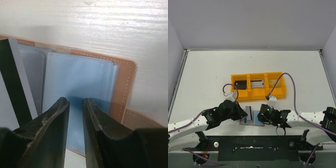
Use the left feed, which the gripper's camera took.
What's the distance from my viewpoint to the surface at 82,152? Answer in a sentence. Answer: Relative to the camera, the surface at 82,152 sits at a depth of 6.8 in.
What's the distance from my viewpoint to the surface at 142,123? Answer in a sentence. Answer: Relative to the camera, the surface at 142,123 sits at a depth of 5.5 in.
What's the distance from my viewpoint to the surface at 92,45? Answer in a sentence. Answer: Relative to the camera, the surface at 92,45 sits at a depth of 5.7 in.
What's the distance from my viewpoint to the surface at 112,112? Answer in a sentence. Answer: Relative to the camera, the surface at 112,112 sits at a depth of 5.8 in.
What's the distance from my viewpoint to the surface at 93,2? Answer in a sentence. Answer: Relative to the camera, the surface at 93,2 sits at a depth of 5.4 in.
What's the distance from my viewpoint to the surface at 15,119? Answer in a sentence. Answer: Relative to the camera, the surface at 15,119 sits at a depth of 5.7 in.
